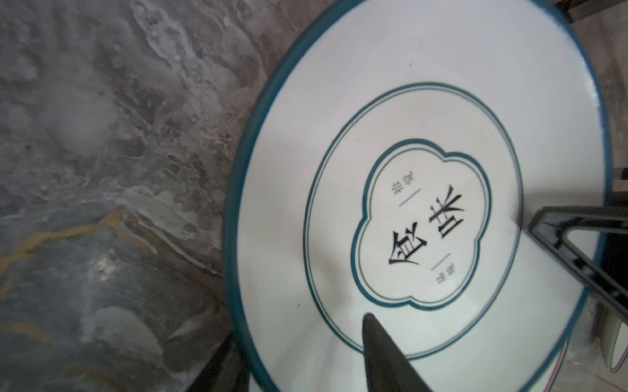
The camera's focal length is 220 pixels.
What move in the gripper's own frame would carry the fingertips to the green quatrefoil plate seen at (x=407, y=170)? No need to be exact. 48 mm right, 52 mm up, 40 mm forward
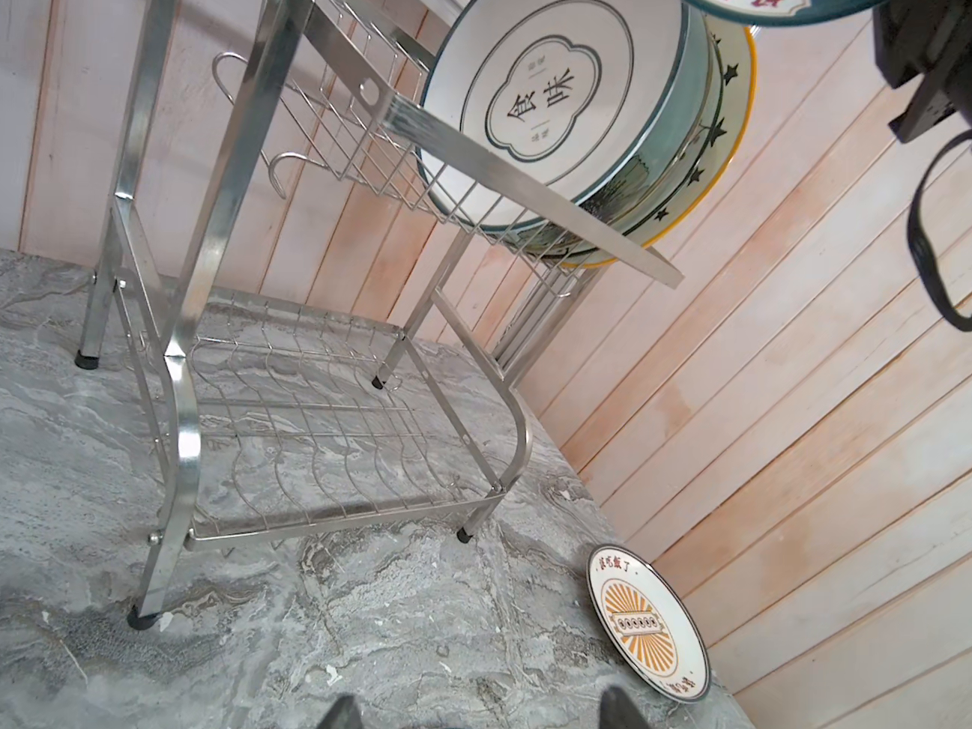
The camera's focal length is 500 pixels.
What move in the gripper's own frame would carry the fingertips to the quatrefoil plate seen at (x=554, y=91)? No need to be exact. 49 mm right, 124 mm up, 345 mm forward
